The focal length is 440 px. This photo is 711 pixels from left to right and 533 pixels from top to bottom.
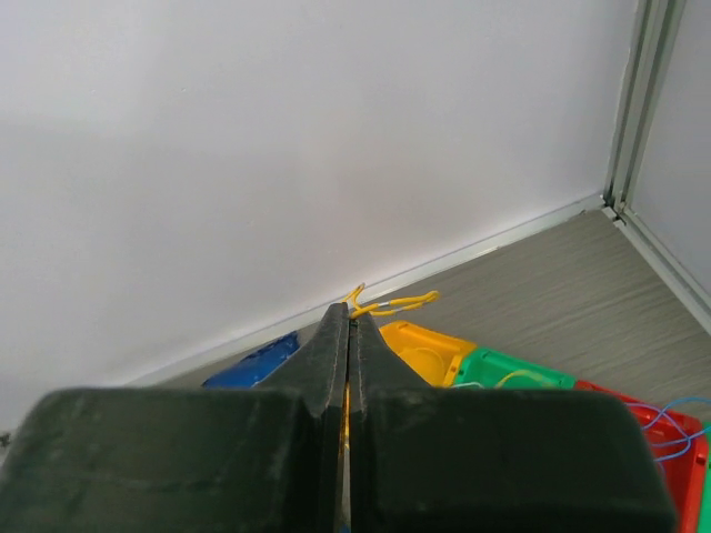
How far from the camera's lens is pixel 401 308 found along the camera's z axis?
26.78 inches

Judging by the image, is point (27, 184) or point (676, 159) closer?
point (27, 184)

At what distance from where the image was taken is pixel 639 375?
20.58 inches

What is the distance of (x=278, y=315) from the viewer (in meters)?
0.749

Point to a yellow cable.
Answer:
(400, 301)

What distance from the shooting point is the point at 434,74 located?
0.474m

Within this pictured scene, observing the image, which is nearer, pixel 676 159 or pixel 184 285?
pixel 676 159

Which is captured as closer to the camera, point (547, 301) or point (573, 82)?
point (573, 82)

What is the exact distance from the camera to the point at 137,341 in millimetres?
712

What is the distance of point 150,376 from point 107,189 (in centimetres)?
41.9

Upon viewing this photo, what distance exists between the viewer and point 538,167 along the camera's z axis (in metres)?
0.621

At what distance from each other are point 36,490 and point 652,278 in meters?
0.695

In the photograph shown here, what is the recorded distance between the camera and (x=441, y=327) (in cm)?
64.2

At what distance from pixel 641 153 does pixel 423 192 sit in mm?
305

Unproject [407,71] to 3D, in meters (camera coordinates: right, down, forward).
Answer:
(0.053, -0.209, 0.464)

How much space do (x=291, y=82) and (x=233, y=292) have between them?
348mm

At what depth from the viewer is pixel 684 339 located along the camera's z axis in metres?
0.529

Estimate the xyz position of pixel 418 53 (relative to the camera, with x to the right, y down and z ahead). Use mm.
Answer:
(64, -222, 452)
